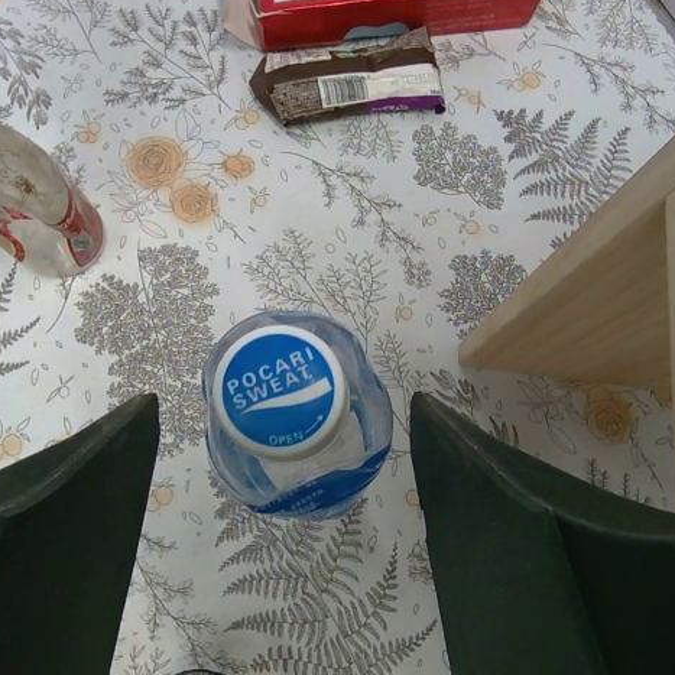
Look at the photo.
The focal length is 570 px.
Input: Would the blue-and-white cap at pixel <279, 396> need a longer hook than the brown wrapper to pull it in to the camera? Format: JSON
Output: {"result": "no"}
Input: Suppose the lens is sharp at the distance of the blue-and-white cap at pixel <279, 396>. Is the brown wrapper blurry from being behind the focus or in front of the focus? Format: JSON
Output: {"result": "behind the focus"}
